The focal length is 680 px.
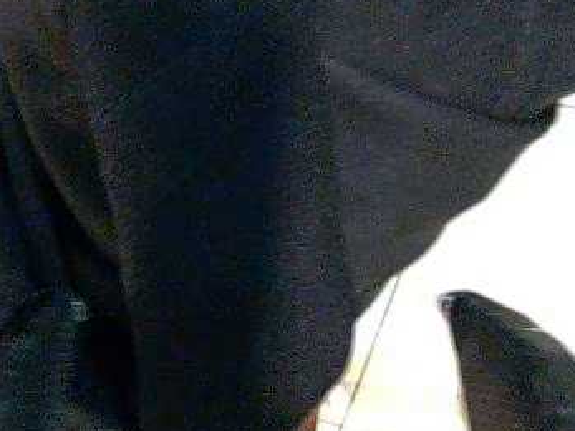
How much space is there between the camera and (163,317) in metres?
0.097

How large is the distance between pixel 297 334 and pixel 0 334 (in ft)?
0.141

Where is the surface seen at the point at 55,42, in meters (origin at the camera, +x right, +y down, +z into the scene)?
(-0.032, -0.024, 0.090)

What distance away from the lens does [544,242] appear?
0.858 metres

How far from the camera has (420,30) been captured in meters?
0.107

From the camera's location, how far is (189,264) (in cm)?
9.4

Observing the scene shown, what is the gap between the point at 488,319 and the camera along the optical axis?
105 millimetres

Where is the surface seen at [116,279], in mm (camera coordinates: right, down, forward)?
(-28, 11, 109)

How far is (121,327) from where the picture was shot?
11.2 centimetres

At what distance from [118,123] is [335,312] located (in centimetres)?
4.2

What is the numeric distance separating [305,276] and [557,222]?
80.8 centimetres

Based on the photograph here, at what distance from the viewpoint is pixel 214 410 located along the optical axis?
105 millimetres

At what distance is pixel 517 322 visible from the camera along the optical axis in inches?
4.07

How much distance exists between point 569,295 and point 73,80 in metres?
0.896

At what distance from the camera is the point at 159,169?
8.8 cm

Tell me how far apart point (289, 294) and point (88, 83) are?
41 millimetres

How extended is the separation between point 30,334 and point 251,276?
0.107 feet

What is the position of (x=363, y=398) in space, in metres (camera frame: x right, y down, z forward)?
(0.113, 0.274, 1.023)
